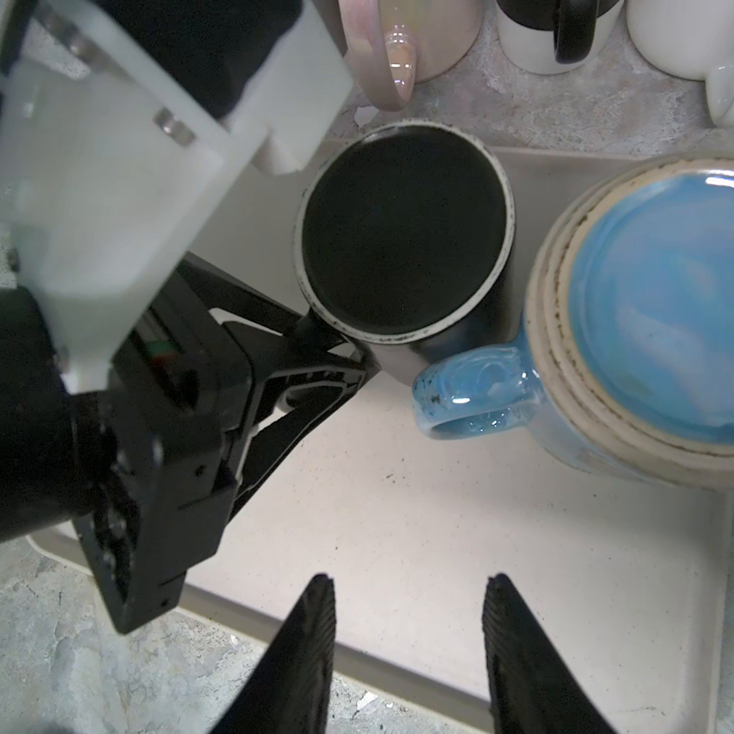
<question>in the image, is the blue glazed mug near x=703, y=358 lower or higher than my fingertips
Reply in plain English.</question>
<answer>The blue glazed mug near x=703, y=358 is higher in the image.</answer>
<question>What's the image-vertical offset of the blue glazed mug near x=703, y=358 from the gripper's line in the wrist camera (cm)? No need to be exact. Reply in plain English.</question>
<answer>In the gripper's frame, the blue glazed mug near x=703, y=358 sits relative to its pointing line, up or down, at 4 cm up.</answer>
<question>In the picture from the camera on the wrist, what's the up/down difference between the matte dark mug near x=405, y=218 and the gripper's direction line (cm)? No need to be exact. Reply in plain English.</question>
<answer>In the gripper frame, the matte dark mug near x=405, y=218's up/down displacement from the approach line is 7 cm up.</answer>
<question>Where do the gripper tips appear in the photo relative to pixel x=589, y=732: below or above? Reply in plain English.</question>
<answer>The gripper tips appear above pixel x=589, y=732 in the photo.</answer>
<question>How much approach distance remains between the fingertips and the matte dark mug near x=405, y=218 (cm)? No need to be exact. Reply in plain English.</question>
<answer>For the fingertips to be even with the matte dark mug near x=405, y=218, the arm must advance 9 cm.</answer>
